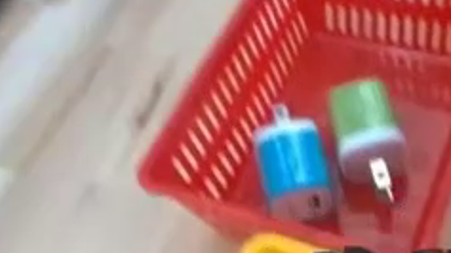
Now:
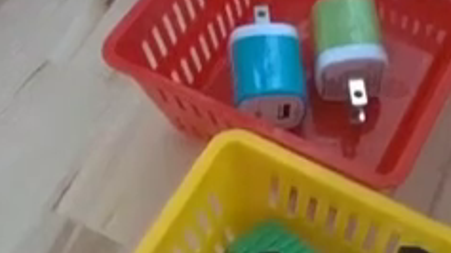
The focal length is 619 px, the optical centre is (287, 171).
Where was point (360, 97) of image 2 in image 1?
[383, 178]
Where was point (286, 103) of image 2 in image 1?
[314, 195]
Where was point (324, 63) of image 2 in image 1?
[344, 150]
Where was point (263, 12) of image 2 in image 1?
[282, 111]
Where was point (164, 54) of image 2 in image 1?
[195, 167]
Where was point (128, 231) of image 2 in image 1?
out of view
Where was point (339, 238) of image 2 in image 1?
out of view
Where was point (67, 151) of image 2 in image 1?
out of view
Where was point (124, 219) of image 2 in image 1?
out of view
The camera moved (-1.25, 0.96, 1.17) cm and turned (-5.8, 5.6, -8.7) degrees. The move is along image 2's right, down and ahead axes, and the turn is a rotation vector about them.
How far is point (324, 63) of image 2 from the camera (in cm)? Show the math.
Match in image 1: (344, 150)
Lens distortion: small
Corrected for the turn = (344, 150) rotated by (5.8, -5.6, 8.7) degrees = (291, 92)
Shift in x = 291 − 324 = -33 px
Pixels from centre = 291 − 287 = 4 px
Depth = (focal length × move right − pixels from centre × move ahead) / shift = (619 × (-1.25) − 4 × 1.17) / (-33) = (-773.75 − 4.68) / (-33) = -778.43 / (-33) = 23.6 cm
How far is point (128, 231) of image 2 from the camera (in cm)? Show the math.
Match in image 1: out of view, so can't triangulate
Depth by eye ≈ 24.2 cm
